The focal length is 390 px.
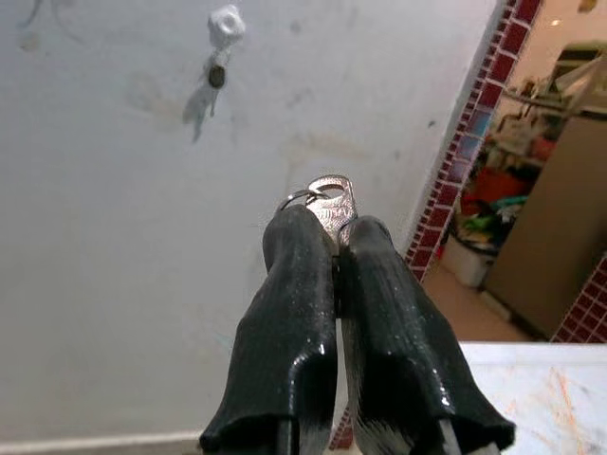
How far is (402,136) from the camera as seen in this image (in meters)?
0.819

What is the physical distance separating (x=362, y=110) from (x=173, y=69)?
35.9 centimetres

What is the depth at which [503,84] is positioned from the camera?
76.5 cm

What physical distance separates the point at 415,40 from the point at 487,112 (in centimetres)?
20.8

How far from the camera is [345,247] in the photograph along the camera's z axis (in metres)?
0.087

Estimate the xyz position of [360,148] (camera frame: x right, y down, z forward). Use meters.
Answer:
(0.122, -0.157, 0.796)

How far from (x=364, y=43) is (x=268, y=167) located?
0.955 ft

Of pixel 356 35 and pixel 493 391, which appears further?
pixel 356 35

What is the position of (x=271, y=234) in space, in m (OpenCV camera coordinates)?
(-0.007, 0.003, 0.095)

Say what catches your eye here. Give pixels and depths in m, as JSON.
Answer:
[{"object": "silver key", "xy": [330, 201], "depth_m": 0.117}]

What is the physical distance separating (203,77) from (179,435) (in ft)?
2.646

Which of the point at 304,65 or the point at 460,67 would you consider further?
the point at 460,67

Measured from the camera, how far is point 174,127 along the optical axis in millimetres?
661

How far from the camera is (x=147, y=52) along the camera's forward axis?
60.9cm

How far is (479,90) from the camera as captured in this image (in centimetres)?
76.0

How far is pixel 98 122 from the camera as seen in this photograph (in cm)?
62.7

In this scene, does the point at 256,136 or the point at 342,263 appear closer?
the point at 342,263

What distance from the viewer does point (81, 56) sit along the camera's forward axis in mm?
587
